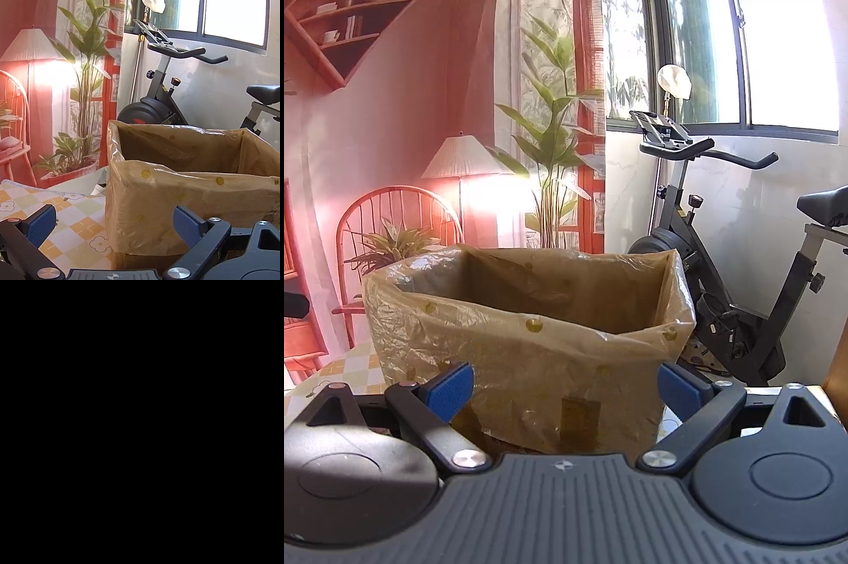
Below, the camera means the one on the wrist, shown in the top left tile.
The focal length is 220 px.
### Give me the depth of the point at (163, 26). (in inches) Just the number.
63.5

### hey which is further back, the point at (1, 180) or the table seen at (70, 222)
point at (1, 180)

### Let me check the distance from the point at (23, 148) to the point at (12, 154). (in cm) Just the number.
5.3

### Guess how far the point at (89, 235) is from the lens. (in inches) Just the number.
16.2

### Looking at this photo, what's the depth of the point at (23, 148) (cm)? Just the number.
80.3

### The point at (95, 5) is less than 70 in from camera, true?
Yes.

